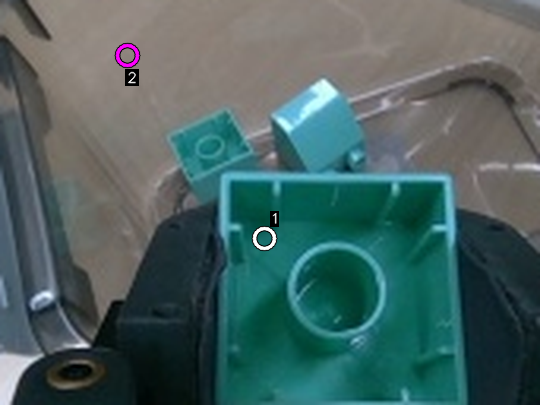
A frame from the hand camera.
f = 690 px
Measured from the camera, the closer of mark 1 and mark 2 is mark 1.
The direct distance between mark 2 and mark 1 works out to 192 millimeters.
